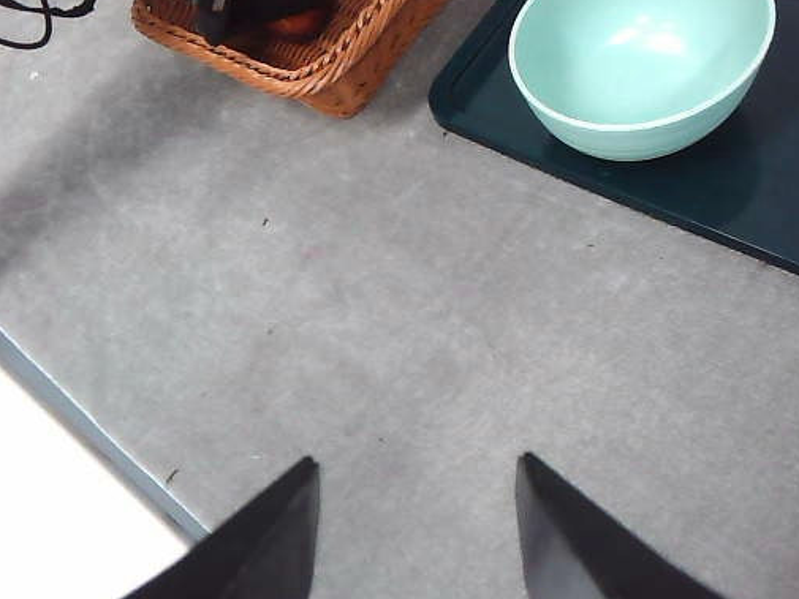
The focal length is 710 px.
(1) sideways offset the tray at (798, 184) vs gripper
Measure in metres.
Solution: right 0.180 m
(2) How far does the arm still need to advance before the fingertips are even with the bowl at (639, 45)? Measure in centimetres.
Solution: about 31.0 cm
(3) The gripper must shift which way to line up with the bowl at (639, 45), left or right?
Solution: right
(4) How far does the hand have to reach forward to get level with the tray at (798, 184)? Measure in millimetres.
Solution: about 231 mm
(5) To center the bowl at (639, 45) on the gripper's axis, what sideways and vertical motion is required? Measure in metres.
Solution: right 0.122 m, up 0.065 m
